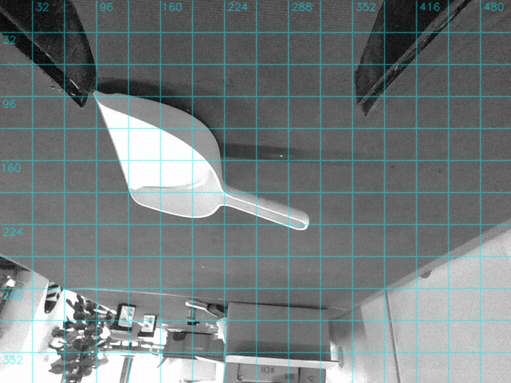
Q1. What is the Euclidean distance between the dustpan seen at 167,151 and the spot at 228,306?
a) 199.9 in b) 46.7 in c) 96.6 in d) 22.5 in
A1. b

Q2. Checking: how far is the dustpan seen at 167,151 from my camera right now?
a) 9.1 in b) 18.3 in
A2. b

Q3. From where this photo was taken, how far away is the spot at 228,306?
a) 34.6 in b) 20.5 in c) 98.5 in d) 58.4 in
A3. d

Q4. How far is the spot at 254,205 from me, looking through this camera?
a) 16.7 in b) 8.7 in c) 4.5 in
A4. a

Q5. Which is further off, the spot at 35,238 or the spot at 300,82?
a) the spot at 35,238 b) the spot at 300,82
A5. a

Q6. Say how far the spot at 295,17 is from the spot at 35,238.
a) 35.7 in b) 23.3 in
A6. a

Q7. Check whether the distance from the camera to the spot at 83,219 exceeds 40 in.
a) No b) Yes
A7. a

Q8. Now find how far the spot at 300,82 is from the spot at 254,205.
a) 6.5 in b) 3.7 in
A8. a

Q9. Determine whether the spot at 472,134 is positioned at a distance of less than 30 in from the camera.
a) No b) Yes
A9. b

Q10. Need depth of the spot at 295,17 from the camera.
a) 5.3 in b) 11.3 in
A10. b

